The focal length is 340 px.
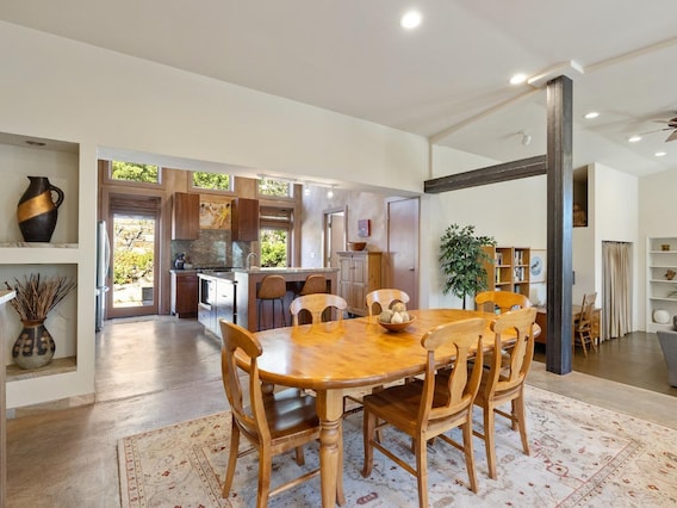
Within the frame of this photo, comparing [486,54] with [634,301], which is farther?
[634,301]

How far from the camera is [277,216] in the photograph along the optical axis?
8.66 metres

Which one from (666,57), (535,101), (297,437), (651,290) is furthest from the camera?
(651,290)

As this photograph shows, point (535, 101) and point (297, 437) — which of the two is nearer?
point (297, 437)

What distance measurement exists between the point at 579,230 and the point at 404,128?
4.21m

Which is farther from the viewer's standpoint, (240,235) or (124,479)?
(240,235)

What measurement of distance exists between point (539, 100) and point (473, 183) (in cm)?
113

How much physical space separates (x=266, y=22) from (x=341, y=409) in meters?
2.74

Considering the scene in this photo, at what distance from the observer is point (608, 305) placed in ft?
21.4

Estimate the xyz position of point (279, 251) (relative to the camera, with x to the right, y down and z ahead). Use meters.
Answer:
(-1.52, -0.08, 8.90)

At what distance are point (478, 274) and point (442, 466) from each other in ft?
11.6

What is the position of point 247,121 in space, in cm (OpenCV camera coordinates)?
(-96, -141, 366)

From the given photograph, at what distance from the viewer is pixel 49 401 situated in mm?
2716

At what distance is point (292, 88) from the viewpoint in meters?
3.66

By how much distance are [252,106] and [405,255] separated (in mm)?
3217

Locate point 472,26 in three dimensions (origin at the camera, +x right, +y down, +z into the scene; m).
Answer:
(1.04, -1.75, 2.64)

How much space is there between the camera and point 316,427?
5.39ft

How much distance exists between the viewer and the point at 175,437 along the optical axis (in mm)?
2321

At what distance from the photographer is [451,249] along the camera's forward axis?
16.9ft

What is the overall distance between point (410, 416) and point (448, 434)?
86cm

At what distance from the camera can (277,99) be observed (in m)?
3.84

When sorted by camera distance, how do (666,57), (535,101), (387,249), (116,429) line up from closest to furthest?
(116,429) → (666,57) → (535,101) → (387,249)

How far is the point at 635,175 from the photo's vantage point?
708cm
